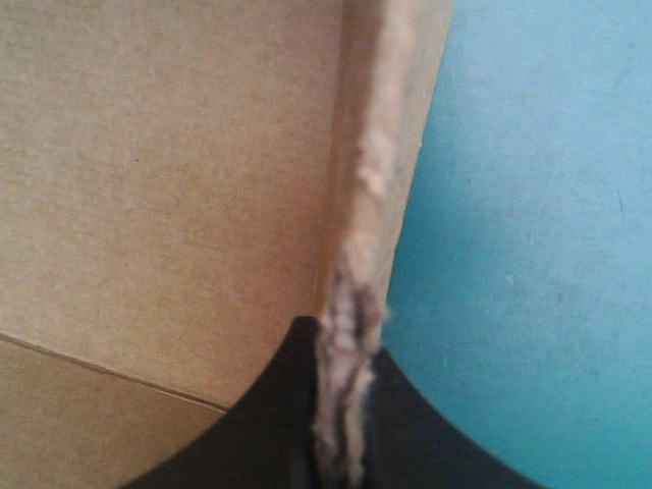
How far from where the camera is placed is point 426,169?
7.72 inches

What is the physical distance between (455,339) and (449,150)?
76mm

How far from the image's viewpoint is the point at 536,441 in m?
0.205

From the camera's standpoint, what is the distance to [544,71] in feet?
0.606

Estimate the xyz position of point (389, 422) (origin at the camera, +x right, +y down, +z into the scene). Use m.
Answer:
(0.010, 0.030, 0.076)

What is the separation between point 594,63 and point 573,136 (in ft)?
0.086

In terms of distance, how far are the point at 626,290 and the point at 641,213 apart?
0.030 meters

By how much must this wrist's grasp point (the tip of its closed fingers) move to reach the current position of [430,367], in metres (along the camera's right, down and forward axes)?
(0.042, 0.028, 0.085)

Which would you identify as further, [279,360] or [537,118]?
[537,118]

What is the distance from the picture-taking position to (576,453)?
0.666 feet

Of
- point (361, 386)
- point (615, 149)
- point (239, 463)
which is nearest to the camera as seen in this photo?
point (239, 463)

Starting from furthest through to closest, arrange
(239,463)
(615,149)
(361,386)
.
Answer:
(615,149) > (361,386) > (239,463)

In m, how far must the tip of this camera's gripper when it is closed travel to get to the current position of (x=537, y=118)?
0.123

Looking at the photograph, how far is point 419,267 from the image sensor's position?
202 mm

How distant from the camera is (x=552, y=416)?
20.3 cm

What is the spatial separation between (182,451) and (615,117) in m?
0.183

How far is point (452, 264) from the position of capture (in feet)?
0.657

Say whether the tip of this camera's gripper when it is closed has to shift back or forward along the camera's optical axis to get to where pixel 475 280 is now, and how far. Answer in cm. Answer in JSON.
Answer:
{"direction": "forward", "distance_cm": 7.8}

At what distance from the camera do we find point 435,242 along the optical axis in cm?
20.0

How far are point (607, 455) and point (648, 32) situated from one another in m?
0.162

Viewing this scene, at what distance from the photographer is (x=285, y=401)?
0.081 meters

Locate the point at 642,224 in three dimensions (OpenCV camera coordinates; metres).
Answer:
(0.117, 0.001, 0.188)

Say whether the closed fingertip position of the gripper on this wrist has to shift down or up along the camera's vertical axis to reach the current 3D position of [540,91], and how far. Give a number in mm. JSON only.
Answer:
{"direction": "up", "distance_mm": 80}

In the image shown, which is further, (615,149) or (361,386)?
(615,149)

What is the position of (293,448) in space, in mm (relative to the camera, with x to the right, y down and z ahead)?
(-4, 31, 68)

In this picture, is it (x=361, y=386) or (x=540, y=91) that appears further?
(x=540, y=91)
